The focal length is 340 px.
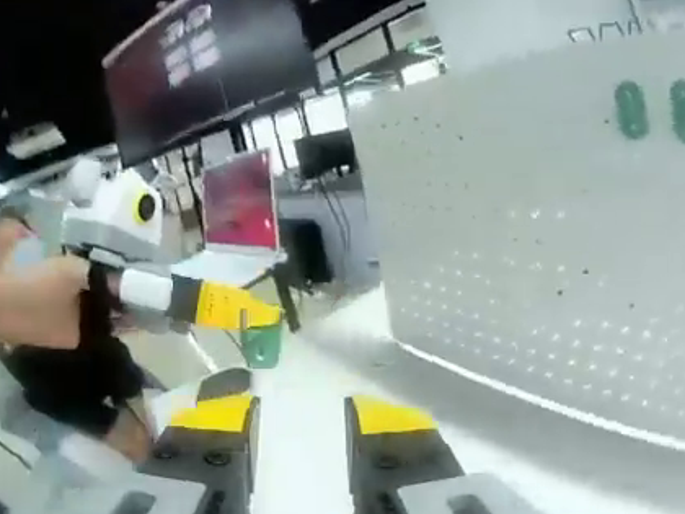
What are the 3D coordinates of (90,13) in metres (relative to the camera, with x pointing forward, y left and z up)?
(1.709, 1.989, 1.984)

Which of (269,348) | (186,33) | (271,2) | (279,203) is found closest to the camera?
(269,348)

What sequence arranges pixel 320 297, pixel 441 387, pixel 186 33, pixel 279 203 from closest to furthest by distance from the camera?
pixel 441 387 < pixel 186 33 < pixel 320 297 < pixel 279 203

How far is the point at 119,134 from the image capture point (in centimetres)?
73.6

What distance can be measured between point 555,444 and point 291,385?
1.238 feet

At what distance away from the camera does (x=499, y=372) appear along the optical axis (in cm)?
38.6

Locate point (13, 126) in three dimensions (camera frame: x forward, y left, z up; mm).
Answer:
(2885, 4518, 1772)

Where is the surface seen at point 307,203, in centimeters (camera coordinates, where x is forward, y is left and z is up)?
(271.1, 27.5, 42.7)

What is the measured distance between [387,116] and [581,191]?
9.30 inches

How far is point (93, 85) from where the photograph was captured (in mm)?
3009

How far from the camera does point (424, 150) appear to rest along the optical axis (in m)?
0.362

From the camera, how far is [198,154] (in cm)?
389.7

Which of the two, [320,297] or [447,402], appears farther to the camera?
[320,297]

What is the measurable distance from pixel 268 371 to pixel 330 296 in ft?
6.835

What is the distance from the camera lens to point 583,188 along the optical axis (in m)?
0.238

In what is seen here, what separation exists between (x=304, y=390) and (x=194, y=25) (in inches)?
29.19

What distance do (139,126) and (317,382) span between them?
28.48 inches

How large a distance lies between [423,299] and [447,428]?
0.572 ft

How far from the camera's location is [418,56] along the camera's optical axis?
3394 millimetres

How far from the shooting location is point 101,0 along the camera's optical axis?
5.325ft

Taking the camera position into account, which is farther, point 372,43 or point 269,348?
point 372,43

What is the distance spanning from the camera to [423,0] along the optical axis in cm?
286.2

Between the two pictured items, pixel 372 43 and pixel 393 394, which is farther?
pixel 372 43
